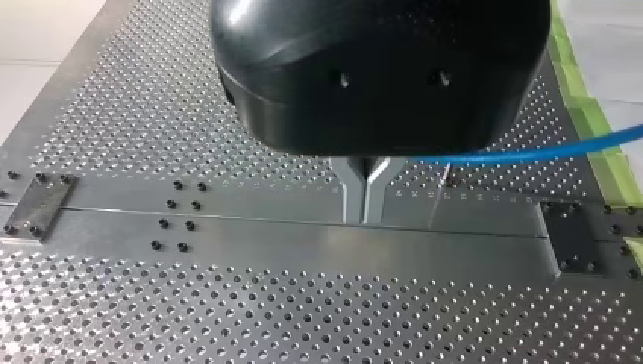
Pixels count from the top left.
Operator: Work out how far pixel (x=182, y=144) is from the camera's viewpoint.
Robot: 627 mm
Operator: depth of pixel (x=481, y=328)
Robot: 466 mm
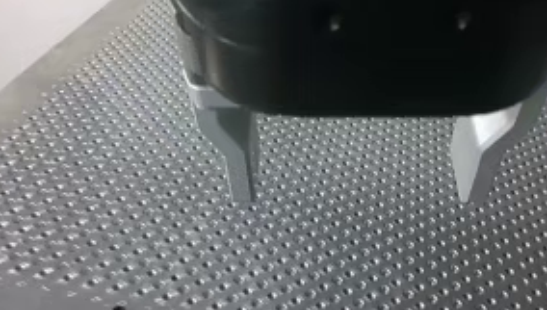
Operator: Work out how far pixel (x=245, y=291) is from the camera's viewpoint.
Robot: 473 mm
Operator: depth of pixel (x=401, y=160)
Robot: 639 mm
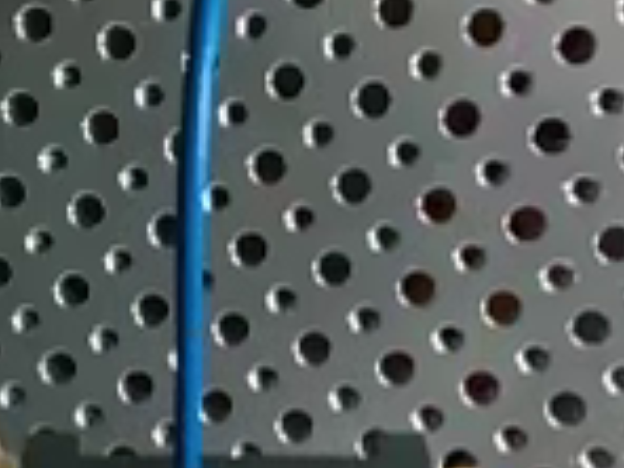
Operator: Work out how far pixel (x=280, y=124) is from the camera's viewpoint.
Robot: 294 mm
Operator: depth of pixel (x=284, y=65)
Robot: 293 mm
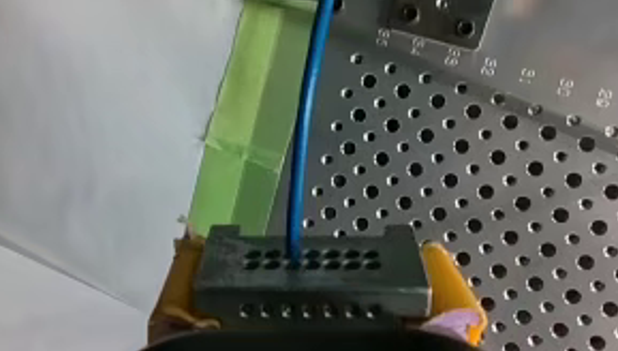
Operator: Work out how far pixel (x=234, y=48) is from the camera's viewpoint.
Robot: 382 mm
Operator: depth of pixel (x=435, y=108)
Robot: 359 mm
